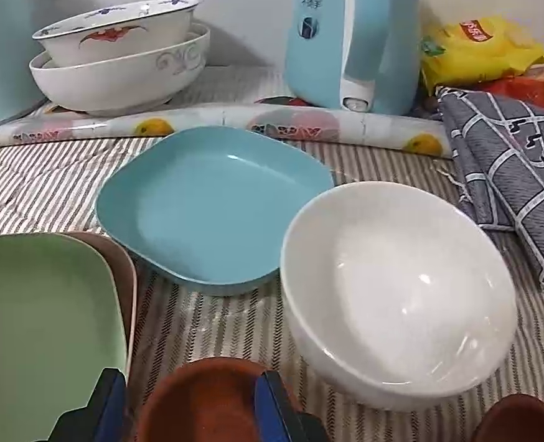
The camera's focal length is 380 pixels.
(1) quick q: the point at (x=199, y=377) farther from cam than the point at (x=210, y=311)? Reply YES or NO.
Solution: NO
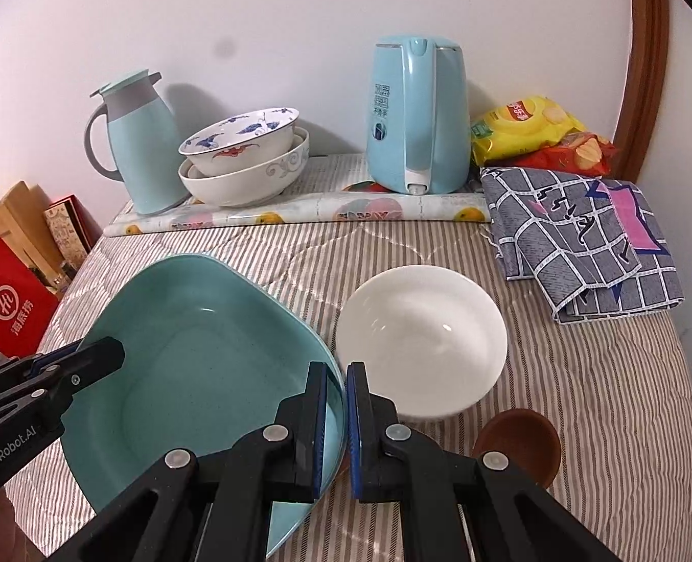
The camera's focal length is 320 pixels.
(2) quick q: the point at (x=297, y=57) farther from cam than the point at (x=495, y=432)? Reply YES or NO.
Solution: YES
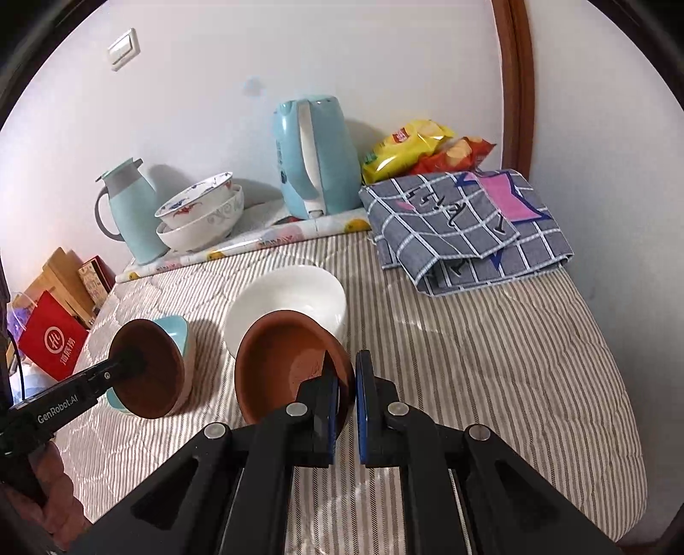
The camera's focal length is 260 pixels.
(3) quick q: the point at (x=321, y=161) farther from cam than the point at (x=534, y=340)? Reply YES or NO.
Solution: YES
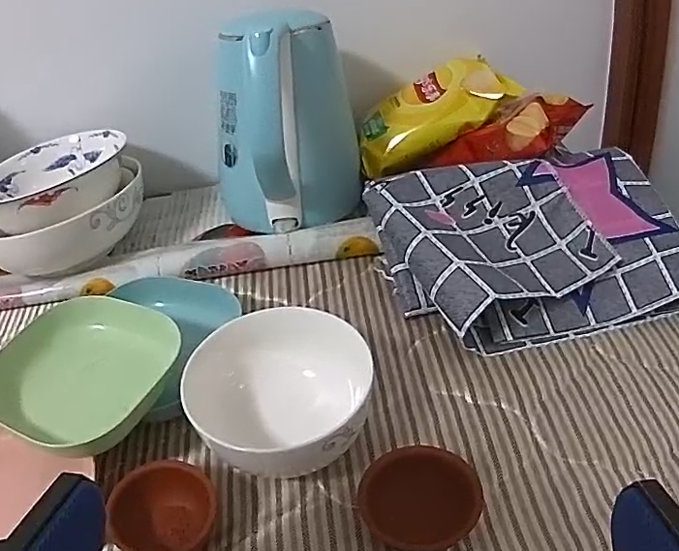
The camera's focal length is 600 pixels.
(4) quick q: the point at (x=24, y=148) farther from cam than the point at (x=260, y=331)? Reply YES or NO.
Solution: YES
